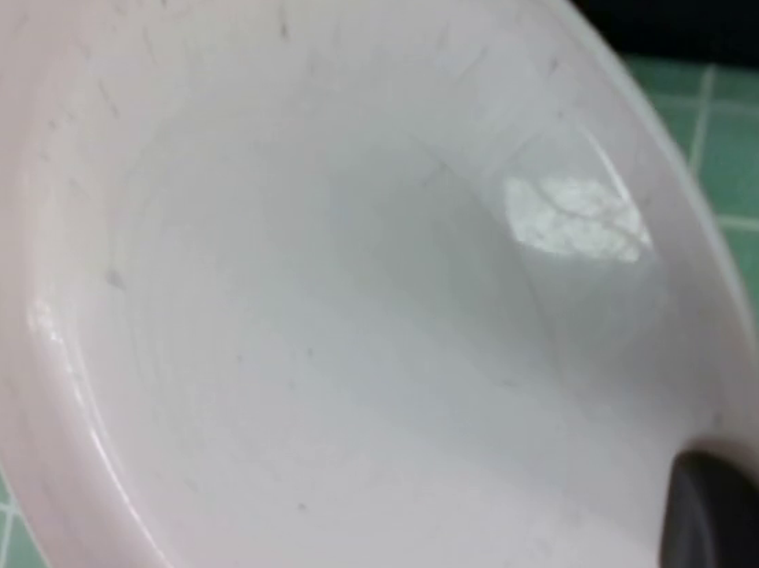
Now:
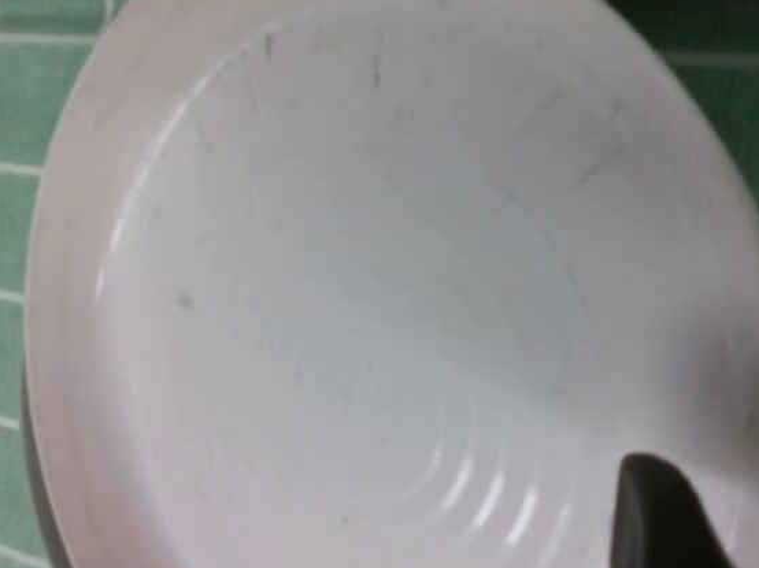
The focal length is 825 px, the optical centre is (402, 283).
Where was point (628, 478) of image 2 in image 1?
on the gripper
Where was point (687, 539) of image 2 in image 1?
on the gripper
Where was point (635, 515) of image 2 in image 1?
on the gripper
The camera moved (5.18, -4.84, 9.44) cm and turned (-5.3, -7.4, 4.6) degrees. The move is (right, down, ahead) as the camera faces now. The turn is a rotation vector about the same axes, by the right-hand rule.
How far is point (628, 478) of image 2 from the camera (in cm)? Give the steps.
Match in image 1: it moves with the camera, so can't triangulate
Estimated depth ≈ 10.4 cm
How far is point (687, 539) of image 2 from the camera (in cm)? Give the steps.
Match in image 1: it moves with the camera, so can't triangulate
Estimated depth ≈ 8.8 cm
